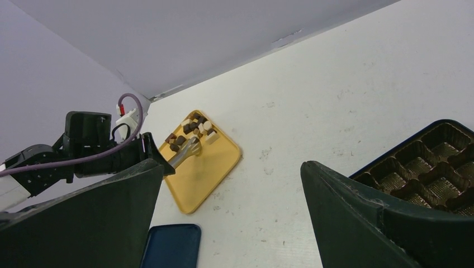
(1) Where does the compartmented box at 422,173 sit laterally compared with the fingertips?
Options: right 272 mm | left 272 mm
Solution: right 272 mm
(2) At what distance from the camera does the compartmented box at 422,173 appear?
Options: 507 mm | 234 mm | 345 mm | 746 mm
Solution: 345 mm
